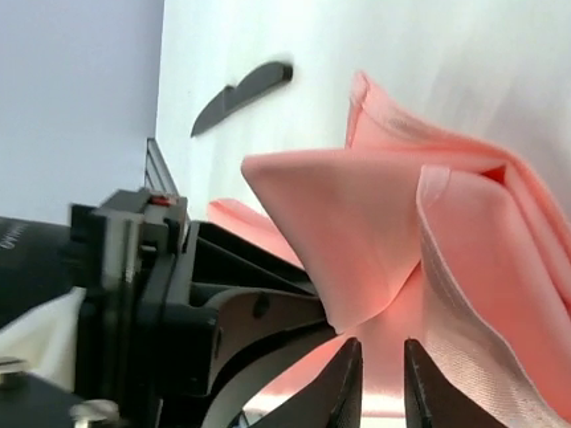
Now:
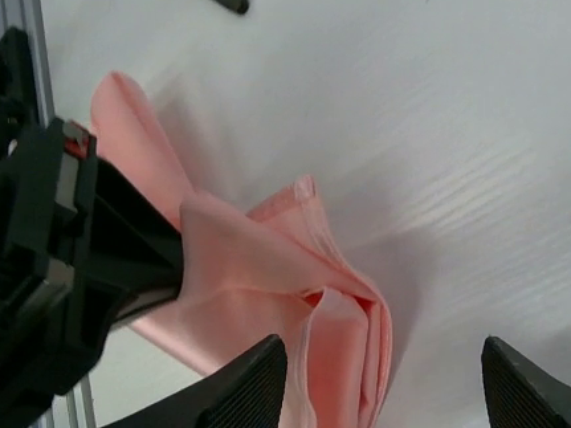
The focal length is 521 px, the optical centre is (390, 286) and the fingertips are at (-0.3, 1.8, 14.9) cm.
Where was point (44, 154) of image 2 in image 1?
[127, 200]
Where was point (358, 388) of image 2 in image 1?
[554, 293]
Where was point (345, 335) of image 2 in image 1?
[492, 229]
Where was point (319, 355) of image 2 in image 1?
[472, 267]
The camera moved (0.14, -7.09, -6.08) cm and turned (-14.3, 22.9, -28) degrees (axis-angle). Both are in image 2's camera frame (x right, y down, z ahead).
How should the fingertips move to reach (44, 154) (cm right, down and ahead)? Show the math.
Match in image 1: (127, 200)
Lens distortion: small
With the camera's turn undone = (127, 200) rotated by (14.3, -22.9, 28) degrees = (-117, -247)
Shift in y = -247 - 154 = -401 px
Pixels from centre = -247 - 286 = -533 px
Depth = (focal length × move down - pixels from centre × move ahead) / shift = (521 × (-7.09) - (-533) × (-6.08)) / (-401) = (-3693.89 - 3240.64) / (-401) = -6934.53 / (-401) = 17.3 cm
Right of the camera ≈ -11.7 cm
Down from the camera ≈ -4.5 cm
From the fingertips = (right, down, depth) - fingertips = (-11.7, -4.5, 17.3) - (-0.3, 1.8, 14.9) = (-11.4, -6.3, 2.4) cm
Between the fingers? no
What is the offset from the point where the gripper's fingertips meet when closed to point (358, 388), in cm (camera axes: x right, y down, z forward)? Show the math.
Match in image 1: (554, 293)
Lens distortion: small
With the camera's turn undone = (554, 293) rotated by (14.3, -22.9, 28) degrees = (358, 192)
Shift in y = 192 - 388 = -196 px
Pixels from centre = 192 - 286 = -94 px
Depth = (focal length × move down - pixels from centre × move ahead) / shift = (521 × (-7.09) - (-94) × (-6.08)) / (-196) = (-3693.89 - 571.52) / (-196) = -4265.41 / (-196) = 21.8 cm
Right of the camera = (x - centre x) × depth / focal length = (358 - 390) × 21.8 / 521 = -1.3 cm
Down from the camera = (y - centre y) × depth / focal length = (388 - 286) × 21.8 / 521 = 4.3 cm
From the fingertips = (right, down, depth) - fingertips = (-1.3, 4.3, 21.8) - (-0.3, 1.8, 14.9) = (-1.0, 2.5, 6.9) cm
Between the fingers? no
